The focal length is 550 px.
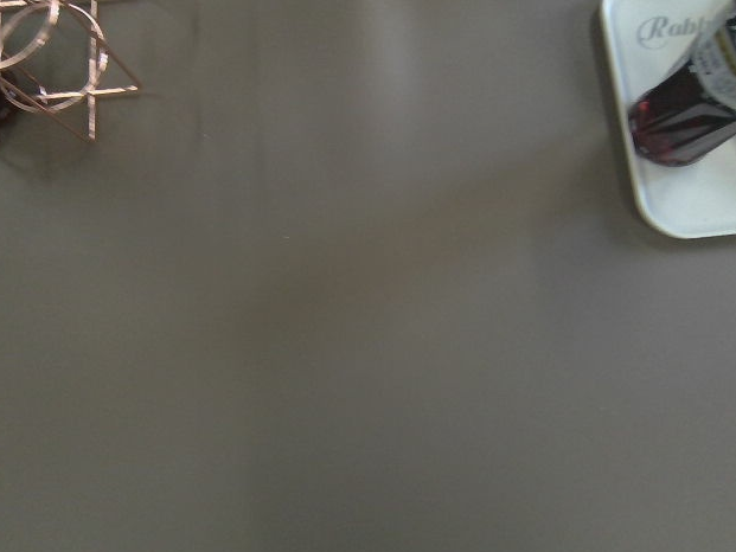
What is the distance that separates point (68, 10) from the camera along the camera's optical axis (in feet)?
1.384

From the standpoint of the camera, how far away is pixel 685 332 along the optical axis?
0.410 metres

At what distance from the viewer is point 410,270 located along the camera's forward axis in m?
0.414

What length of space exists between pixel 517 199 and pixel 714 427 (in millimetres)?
218

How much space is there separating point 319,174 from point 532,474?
10.64 inches

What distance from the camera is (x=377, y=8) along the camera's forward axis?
17.62 inches

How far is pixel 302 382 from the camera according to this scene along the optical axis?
0.400m

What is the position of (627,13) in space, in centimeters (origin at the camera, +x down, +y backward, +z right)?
(-21.4, -44.9, 21.1)

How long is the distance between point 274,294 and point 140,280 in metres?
0.100

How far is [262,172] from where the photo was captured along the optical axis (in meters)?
0.424

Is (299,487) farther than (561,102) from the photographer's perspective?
No

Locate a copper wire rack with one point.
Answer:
(52, 45)

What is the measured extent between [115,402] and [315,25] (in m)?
0.328

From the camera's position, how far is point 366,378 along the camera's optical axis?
0.401 meters

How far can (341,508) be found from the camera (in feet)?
1.269

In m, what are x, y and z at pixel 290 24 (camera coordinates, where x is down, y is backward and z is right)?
(-0.203, -0.444, -0.062)

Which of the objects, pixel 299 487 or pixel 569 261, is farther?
pixel 569 261
